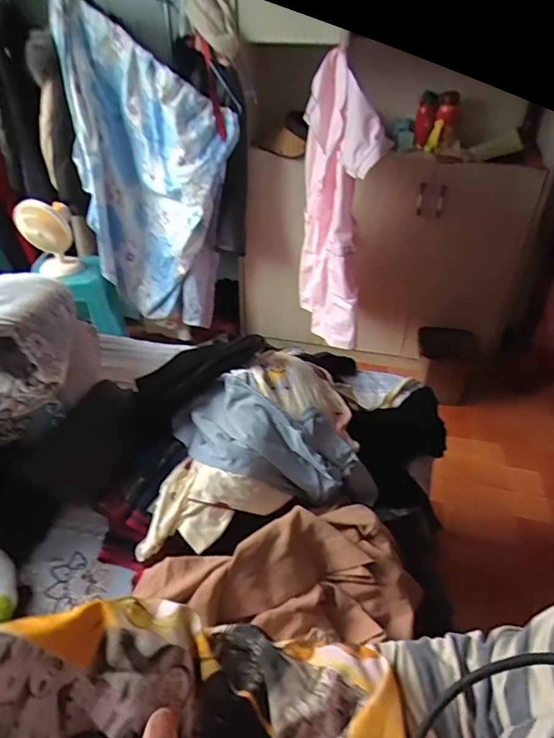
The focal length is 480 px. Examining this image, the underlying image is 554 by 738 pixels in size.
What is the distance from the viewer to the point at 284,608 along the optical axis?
0.679m

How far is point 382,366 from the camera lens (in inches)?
80.91

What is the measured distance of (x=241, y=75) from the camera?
1717 millimetres

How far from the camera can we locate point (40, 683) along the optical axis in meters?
0.282

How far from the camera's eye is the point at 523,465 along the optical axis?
1.622 metres

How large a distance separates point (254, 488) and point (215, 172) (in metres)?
1.331

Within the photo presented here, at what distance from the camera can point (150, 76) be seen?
1.714 m

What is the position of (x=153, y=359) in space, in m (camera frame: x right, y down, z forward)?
(-0.334, -0.026, 1.307)

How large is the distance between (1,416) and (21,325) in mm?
153

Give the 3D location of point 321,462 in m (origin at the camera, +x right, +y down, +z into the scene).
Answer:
(0.075, 0.156, 0.811)

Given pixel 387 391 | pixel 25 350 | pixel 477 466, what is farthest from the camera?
pixel 477 466

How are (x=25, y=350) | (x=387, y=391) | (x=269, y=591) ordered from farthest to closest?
(x=387, y=391) > (x=25, y=350) > (x=269, y=591)

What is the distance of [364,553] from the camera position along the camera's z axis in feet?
2.408

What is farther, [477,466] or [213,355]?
[477,466]

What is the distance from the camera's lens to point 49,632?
11.72 inches

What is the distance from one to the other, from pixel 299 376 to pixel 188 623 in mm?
626

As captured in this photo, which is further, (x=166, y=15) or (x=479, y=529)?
(x=166, y=15)

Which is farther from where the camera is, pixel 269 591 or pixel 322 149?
pixel 322 149

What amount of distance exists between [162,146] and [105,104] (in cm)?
26.7

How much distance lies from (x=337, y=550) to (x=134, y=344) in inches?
33.69

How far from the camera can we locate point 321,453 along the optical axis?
0.828m

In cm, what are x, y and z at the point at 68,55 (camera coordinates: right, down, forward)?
(-73.0, -109.7, 169.4)

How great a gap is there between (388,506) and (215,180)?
1339 mm
